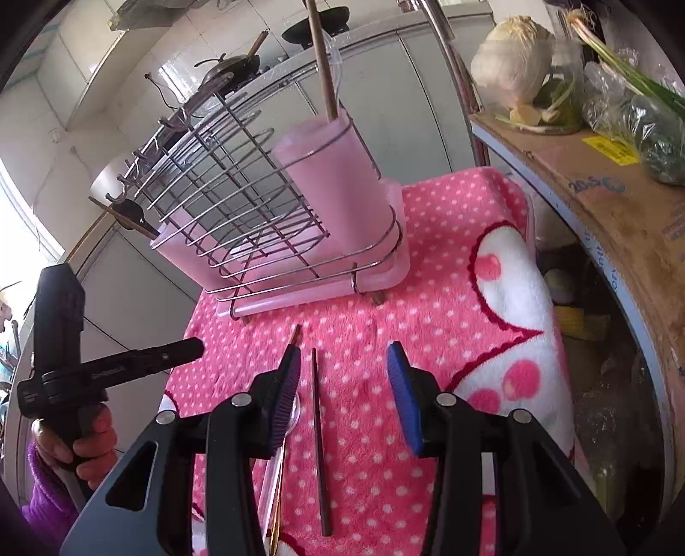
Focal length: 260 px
Comparing pixel (175, 378) and pixel (339, 434), the smaller distance from the camera belongs to pixel (339, 434).
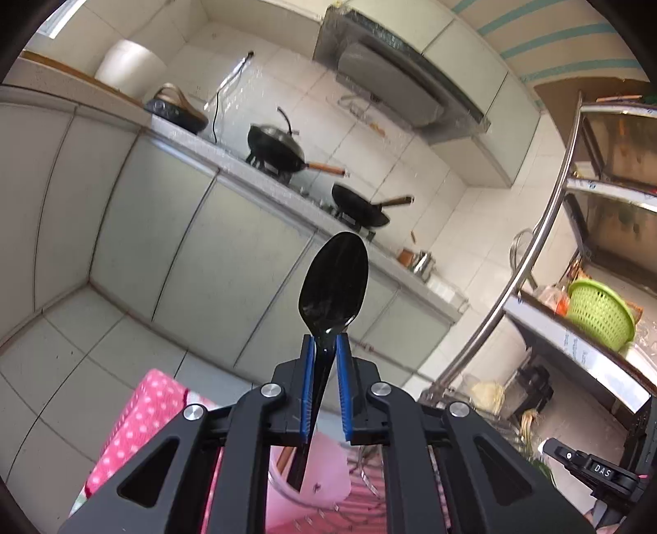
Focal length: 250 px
Comparing pixel (424, 156) and pixel (244, 125), the smaller distance from the camera belongs to pixel (244, 125).
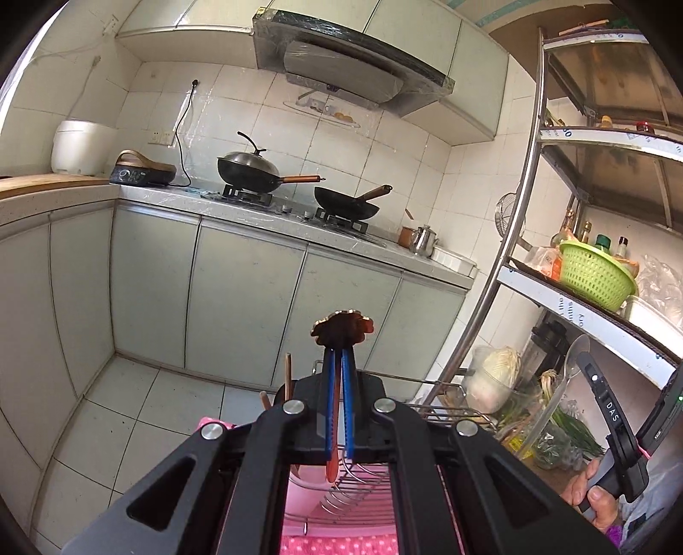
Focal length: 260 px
Comparing pixel (446, 176) and pixel (494, 118), the smaller distance from the camera belongs to pixel (494, 118).
